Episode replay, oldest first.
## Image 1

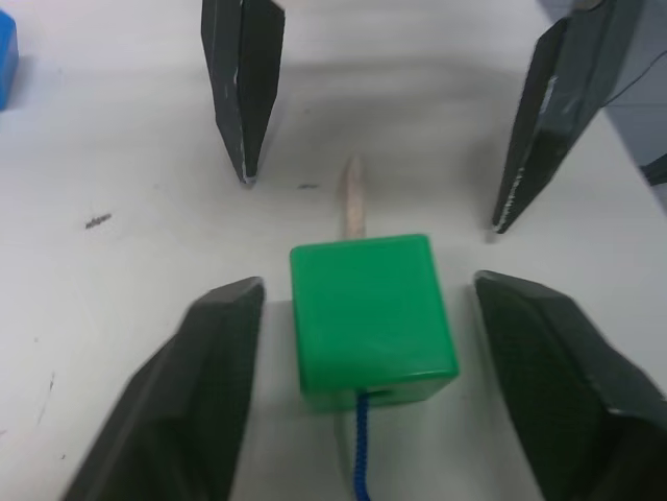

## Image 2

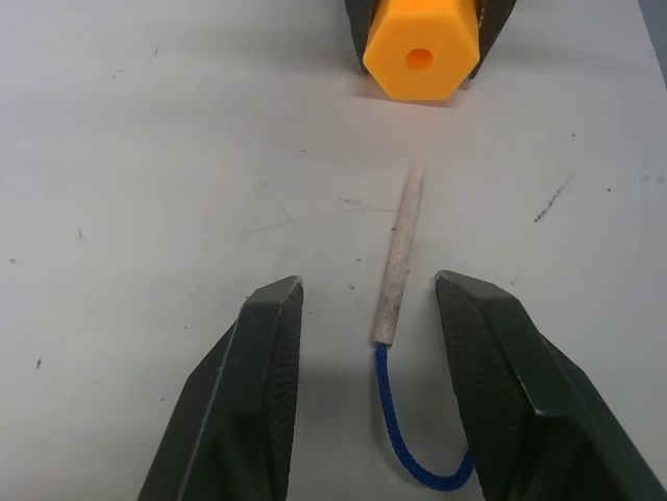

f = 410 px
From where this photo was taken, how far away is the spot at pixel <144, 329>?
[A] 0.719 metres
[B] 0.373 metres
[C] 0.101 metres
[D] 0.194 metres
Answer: [C]
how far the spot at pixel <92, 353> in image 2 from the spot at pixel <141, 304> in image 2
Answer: 0.016 metres.
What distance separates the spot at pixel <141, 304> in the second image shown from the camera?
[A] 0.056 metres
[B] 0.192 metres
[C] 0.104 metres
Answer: [C]
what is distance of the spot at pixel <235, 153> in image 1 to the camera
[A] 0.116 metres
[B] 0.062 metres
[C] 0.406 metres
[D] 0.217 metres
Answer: [A]
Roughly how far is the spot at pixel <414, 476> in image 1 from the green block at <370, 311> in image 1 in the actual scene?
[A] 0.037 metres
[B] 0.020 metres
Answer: [A]
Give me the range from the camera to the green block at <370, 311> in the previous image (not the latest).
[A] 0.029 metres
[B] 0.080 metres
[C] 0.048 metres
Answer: [B]
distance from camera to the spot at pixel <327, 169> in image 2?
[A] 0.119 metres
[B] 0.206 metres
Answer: [A]
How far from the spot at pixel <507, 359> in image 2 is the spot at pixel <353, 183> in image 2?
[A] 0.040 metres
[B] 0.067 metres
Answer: [B]
